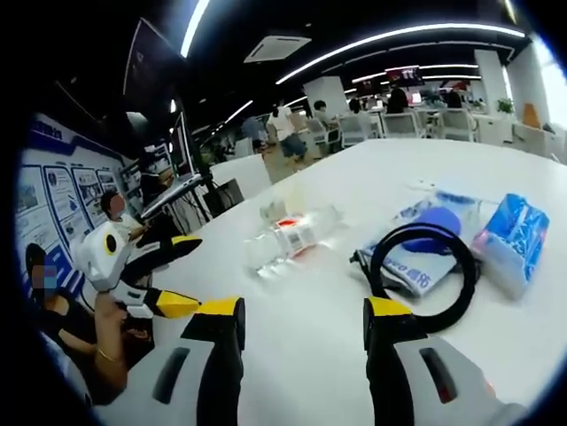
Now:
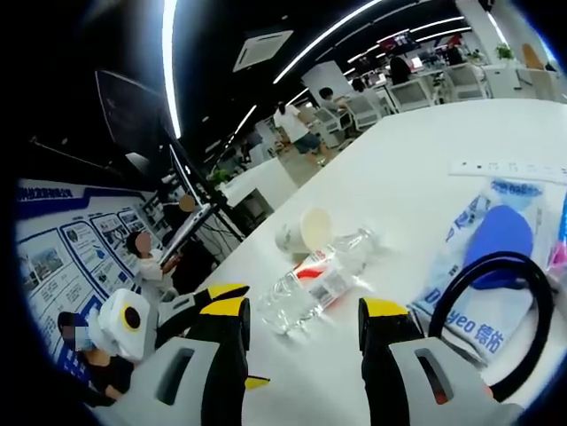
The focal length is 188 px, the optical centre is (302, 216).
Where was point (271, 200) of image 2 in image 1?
[245, 192]
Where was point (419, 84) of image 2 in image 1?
[412, 118]
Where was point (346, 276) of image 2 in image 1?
[315, 232]
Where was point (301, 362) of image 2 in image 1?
[270, 294]
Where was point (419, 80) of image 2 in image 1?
[413, 114]
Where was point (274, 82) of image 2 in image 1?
[276, 82]
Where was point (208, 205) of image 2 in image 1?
[198, 175]
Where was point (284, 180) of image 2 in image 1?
[263, 177]
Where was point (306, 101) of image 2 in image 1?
[300, 109]
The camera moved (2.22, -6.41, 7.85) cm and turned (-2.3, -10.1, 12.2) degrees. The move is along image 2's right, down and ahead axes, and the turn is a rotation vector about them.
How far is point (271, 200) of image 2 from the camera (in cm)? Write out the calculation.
In image 1: (245, 192)
Lens distortion: small
Without the rotation = (245, 192) rotated by (2.3, 10.1, -12.2) degrees = (275, 194)
Parallax in y = 194 - 200 = -6 px, too small to triangulate
Depth ≈ 205.6 cm
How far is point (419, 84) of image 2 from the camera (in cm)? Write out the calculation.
In image 1: (412, 118)
Lens distortion: too large to triangulate
Depth ≈ 148.3 cm
